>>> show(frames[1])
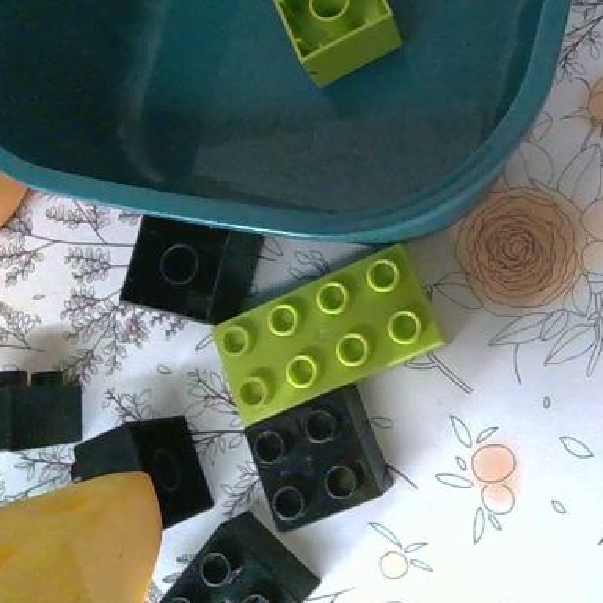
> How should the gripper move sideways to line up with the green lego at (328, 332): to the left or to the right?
left
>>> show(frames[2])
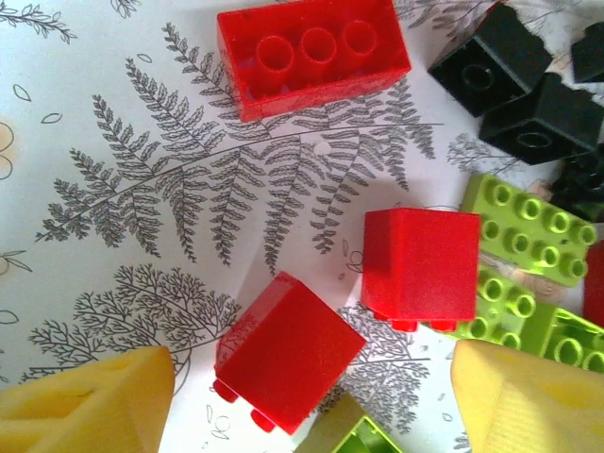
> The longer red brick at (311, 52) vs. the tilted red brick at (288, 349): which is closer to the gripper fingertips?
the tilted red brick
